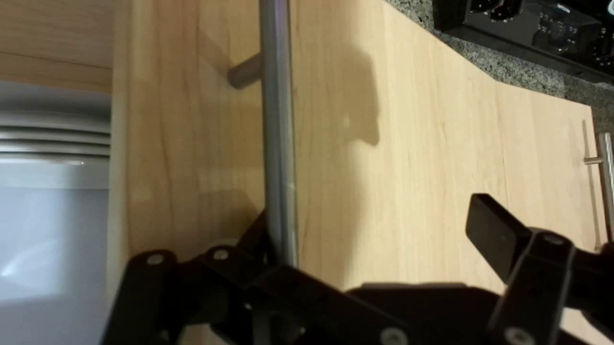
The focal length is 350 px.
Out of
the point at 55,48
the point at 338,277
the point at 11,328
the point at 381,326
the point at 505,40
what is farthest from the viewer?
the point at 505,40

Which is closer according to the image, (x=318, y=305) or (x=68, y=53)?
(x=318, y=305)

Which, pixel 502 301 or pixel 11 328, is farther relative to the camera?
pixel 11 328

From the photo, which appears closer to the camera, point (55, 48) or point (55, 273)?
point (55, 48)

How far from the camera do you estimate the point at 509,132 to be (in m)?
0.41

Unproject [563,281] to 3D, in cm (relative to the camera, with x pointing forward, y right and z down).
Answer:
(9.0, 6.5, 2.8)

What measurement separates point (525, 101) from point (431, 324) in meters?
0.45

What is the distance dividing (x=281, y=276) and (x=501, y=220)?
0.298ft

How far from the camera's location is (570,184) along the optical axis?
18.56 inches

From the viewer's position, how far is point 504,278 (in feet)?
0.43

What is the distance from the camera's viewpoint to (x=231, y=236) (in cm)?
15.5

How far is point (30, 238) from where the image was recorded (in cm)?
38.9

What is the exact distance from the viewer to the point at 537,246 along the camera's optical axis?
0.11 metres

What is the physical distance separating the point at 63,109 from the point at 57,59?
42mm

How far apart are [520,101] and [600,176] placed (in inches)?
7.63

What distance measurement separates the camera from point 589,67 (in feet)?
3.30

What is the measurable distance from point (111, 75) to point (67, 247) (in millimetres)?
273

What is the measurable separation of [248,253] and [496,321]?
0.07 meters

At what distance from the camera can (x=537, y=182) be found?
0.43 meters

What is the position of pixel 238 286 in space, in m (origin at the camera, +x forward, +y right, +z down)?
(0.105, -0.021, 0.034)

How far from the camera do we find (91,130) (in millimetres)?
249

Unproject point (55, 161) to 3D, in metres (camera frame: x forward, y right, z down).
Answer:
(0.242, -0.174, -0.008)

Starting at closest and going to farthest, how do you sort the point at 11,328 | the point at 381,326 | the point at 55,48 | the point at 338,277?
the point at 381,326
the point at 338,277
the point at 55,48
the point at 11,328
